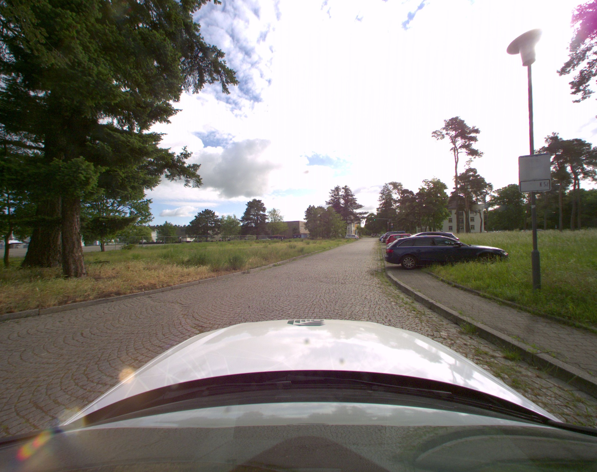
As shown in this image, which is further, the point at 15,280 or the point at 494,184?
the point at 494,184

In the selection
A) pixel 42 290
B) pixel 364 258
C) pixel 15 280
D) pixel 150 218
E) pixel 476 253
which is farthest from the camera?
pixel 150 218

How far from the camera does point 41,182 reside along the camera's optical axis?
593 centimetres

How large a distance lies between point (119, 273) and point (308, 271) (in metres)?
7.14

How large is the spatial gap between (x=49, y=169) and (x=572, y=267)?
12606mm

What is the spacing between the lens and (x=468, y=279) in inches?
243

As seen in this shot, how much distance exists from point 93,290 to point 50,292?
821 mm

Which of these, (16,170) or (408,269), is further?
(408,269)

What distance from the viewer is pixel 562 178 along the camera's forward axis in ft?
143

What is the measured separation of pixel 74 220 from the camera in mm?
7091

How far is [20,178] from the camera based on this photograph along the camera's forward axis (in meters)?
5.41

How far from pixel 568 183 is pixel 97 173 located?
2751 inches

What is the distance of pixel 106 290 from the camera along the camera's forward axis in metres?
6.42

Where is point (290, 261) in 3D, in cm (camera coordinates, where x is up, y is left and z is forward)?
(-175, 83, 1477)

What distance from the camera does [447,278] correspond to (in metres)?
6.72

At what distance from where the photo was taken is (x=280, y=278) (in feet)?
26.9

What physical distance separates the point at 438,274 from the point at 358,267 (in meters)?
3.92

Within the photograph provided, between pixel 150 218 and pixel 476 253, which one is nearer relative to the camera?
pixel 476 253

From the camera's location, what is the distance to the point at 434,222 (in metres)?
71.9

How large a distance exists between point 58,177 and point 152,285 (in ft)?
12.7

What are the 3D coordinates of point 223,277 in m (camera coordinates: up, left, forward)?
(-1.75, 3.25, 9.17)

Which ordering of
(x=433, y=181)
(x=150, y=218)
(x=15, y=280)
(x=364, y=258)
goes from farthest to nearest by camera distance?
(x=433, y=181), (x=150, y=218), (x=364, y=258), (x=15, y=280)

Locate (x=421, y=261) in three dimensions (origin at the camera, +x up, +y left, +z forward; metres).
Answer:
(-1.13, -5.08, 9.57)
